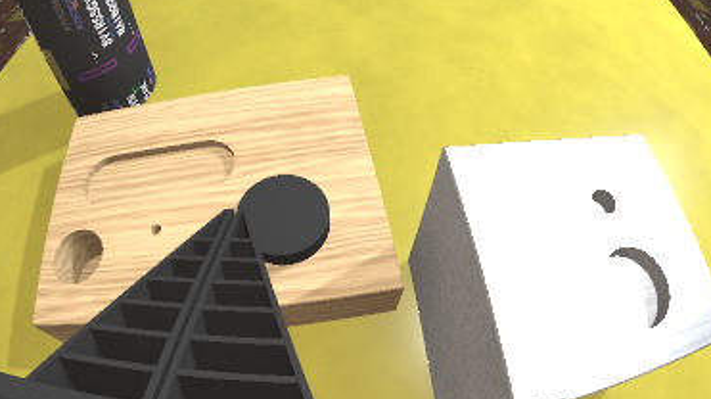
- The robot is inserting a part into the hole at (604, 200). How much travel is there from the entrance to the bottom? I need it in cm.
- roughly 0.6 centimetres
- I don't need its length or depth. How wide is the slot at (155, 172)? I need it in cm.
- roughly 2.7 centimetres
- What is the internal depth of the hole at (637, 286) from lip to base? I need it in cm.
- roughly 0.6 centimetres
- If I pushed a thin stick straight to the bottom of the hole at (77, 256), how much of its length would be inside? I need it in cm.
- roughly 2.2 centimetres
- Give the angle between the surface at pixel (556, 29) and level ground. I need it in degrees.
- roughly 0 degrees
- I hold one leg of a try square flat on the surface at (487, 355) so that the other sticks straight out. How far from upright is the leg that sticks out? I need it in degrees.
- roughly 90 degrees
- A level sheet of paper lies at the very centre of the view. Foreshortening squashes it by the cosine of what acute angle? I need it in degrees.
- roughly 33 degrees
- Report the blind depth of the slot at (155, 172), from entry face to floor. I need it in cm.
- roughly 0.4 centimetres
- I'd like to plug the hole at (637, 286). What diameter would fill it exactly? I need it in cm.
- roughly 2.3 centimetres
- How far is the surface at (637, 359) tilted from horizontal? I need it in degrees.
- roughly 0 degrees
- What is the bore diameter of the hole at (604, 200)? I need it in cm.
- roughly 0.8 centimetres
